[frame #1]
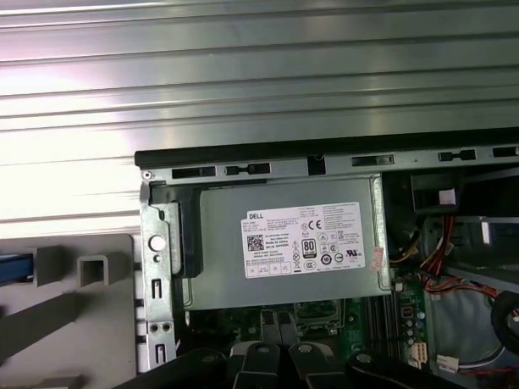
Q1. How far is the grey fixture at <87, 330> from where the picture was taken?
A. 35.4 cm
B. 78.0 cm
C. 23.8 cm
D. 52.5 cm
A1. A.

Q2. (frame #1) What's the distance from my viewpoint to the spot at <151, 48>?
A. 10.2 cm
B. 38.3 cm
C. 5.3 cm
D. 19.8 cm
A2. B.

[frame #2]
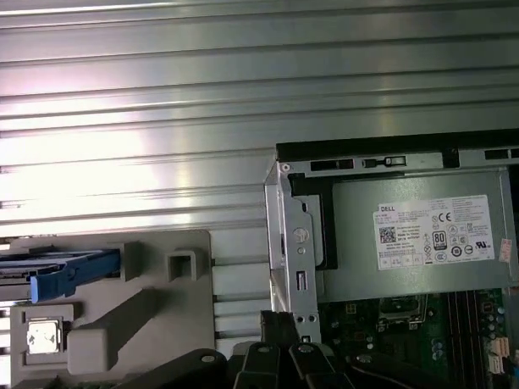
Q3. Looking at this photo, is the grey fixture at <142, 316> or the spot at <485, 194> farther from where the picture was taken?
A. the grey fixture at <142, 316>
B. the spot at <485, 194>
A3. A.

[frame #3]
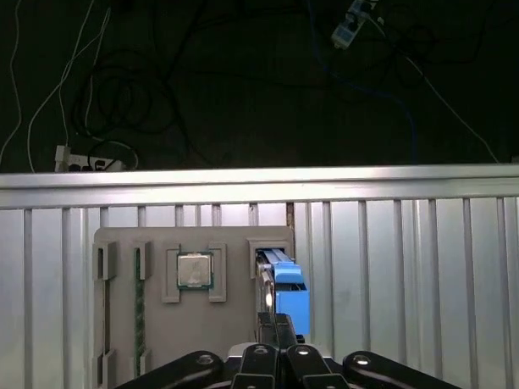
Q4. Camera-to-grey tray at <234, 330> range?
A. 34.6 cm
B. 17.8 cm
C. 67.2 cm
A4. A.

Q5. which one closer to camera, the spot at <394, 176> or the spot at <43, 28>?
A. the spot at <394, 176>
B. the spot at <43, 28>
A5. A.

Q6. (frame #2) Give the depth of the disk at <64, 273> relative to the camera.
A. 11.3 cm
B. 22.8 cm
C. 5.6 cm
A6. B.

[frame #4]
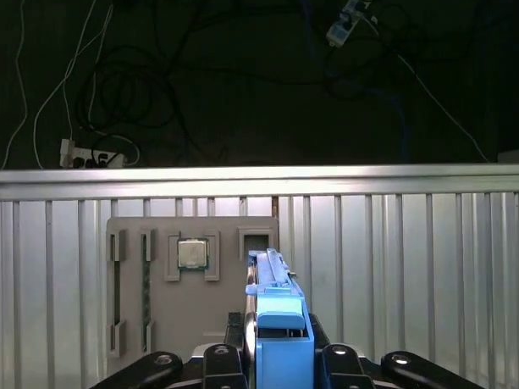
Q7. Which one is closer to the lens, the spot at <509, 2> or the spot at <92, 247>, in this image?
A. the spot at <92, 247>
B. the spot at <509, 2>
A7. A.

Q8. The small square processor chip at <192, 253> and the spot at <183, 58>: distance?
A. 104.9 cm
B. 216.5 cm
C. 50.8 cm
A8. A.

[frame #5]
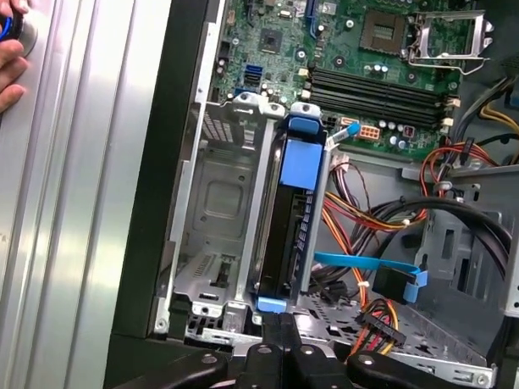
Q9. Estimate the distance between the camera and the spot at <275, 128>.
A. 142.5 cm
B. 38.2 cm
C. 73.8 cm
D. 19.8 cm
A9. D.

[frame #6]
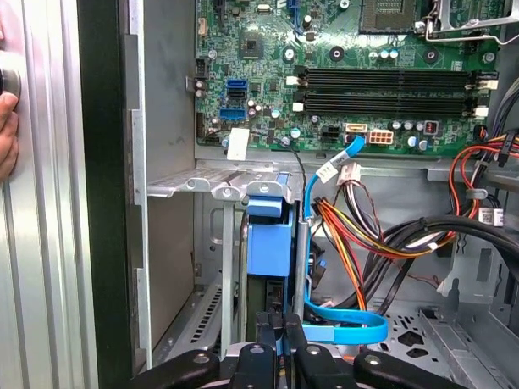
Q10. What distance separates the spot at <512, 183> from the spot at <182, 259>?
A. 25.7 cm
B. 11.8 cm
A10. A.

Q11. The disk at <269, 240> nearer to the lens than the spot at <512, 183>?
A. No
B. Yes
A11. B.

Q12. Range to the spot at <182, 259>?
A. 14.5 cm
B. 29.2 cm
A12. B.

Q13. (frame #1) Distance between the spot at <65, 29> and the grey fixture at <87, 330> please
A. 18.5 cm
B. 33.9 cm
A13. B.

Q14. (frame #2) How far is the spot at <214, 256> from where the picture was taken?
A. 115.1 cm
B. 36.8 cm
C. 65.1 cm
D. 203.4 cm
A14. B.

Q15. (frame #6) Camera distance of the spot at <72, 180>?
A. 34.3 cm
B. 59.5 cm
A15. A.

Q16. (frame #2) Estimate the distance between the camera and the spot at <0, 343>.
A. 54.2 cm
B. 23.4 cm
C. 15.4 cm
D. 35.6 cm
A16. D.

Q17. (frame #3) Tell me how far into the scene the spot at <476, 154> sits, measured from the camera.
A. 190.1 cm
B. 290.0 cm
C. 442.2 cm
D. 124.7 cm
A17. D.

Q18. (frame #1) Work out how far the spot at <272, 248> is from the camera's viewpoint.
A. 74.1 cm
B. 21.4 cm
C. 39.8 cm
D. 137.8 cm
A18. B.

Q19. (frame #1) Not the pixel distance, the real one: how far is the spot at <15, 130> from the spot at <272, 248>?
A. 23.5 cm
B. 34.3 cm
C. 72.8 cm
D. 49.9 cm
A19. B.

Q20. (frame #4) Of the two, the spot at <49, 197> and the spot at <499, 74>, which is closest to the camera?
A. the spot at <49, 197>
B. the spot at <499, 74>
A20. A.

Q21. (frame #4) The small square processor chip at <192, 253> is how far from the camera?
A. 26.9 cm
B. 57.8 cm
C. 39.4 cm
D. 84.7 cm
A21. C.

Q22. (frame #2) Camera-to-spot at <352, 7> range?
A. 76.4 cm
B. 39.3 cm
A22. B.

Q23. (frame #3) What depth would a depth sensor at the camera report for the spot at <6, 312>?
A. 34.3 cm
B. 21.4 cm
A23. A.

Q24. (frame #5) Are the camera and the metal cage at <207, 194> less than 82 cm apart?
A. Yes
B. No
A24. A.

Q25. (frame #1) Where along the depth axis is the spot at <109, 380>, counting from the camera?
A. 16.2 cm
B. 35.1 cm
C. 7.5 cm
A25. B.

